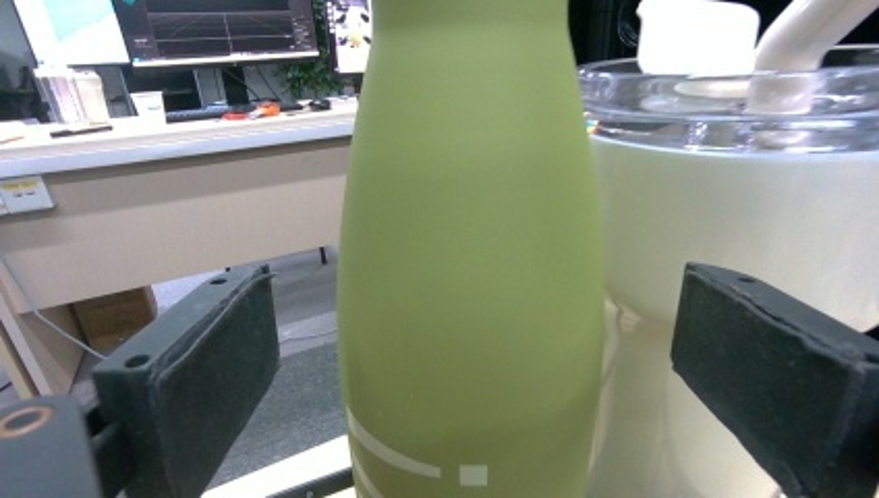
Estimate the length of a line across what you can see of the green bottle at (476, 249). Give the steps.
Actual size ≈ 5.6 cm
Edges: (341, 249), (600, 249)
Size in the image = 600 − 341 = 259 px
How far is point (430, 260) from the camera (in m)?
0.084
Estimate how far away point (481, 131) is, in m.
0.079
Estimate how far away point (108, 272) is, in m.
1.238
